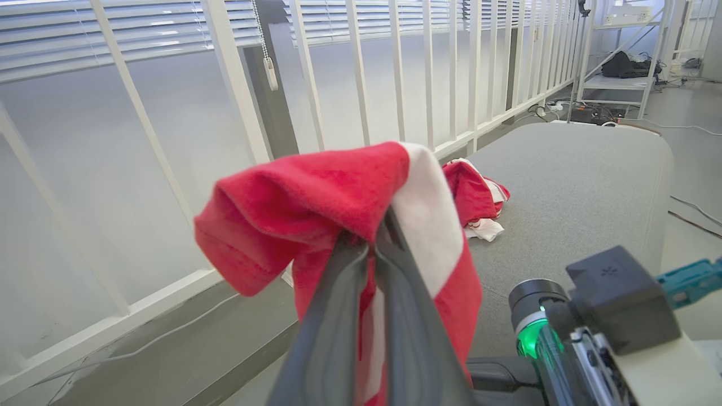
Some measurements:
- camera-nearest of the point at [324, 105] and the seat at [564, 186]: the seat at [564, 186]
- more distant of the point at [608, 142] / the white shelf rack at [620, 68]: the white shelf rack at [620, 68]
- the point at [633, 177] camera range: 64.3 centimeters
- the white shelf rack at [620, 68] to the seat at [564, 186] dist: 261.6 centimeters
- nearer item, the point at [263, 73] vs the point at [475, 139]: the point at [263, 73]
